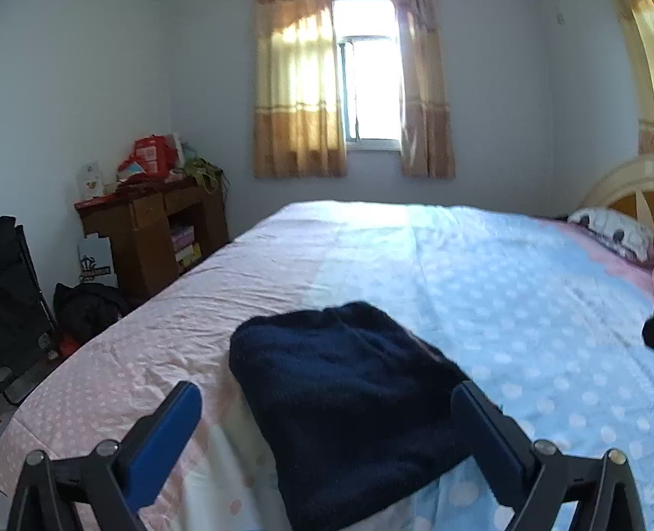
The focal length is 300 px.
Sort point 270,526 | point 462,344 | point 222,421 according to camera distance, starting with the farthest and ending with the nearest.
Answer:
point 462,344, point 222,421, point 270,526

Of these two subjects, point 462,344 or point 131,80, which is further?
point 131,80

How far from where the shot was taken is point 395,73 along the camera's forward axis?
6.366 feet

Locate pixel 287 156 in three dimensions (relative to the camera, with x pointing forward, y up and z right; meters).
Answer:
(2.259, 0.868, -0.303)

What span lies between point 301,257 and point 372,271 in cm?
20.4

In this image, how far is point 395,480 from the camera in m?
0.177

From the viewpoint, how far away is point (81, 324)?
1186 mm

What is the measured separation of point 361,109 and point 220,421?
7.760ft

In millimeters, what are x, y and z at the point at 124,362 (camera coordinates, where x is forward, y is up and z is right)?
(366, -139, -311)

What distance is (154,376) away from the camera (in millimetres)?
341

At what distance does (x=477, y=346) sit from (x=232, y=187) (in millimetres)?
2454

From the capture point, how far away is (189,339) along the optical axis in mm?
442

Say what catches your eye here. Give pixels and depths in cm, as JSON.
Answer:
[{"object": "bed", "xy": [505, 282], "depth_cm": 62.4}, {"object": "folded navy garment", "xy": [348, 405], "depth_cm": 23.6}]

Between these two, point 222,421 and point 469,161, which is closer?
point 222,421

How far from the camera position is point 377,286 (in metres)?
0.615

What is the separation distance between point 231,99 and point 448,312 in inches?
99.18

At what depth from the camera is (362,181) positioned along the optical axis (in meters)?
2.253

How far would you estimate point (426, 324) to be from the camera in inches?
18.69
